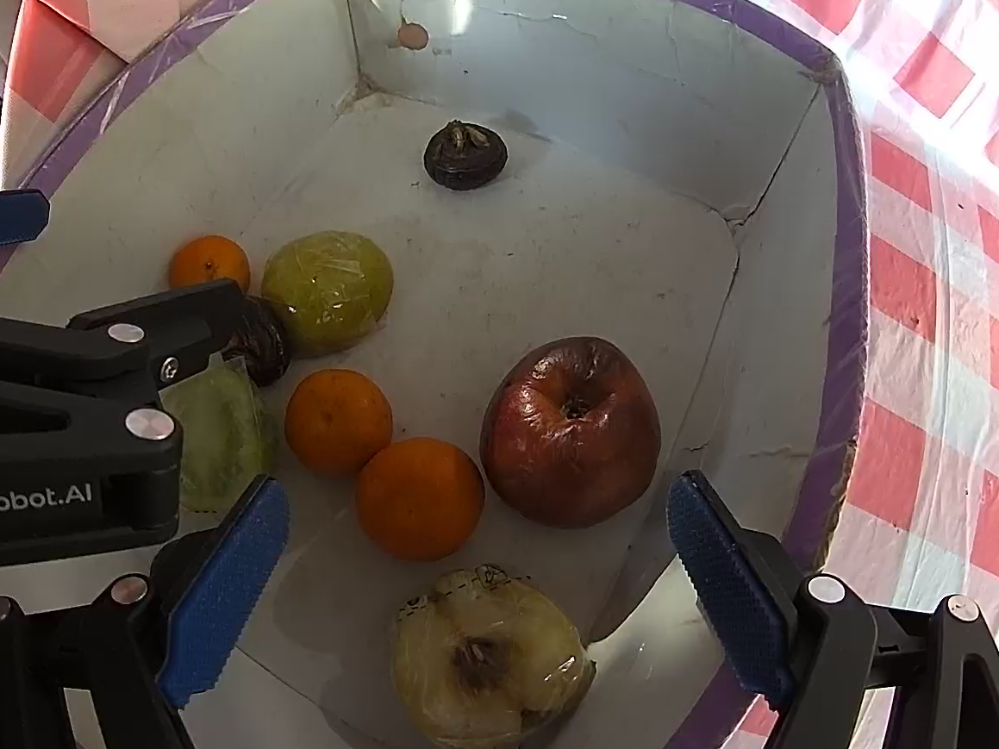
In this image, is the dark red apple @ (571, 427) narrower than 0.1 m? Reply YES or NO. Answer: YES
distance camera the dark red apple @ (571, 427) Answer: Around 0.156 m.
